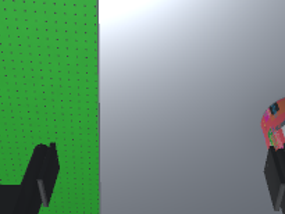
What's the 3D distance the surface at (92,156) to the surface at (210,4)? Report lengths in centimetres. 145.5 centimetres
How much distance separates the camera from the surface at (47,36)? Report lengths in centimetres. 139.1 centimetres
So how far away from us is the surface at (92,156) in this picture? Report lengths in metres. 1.732 metres
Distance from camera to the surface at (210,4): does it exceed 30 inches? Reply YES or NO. NO
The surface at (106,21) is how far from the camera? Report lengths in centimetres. 34.6 centimetres
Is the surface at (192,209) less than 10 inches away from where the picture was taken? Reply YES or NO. NO
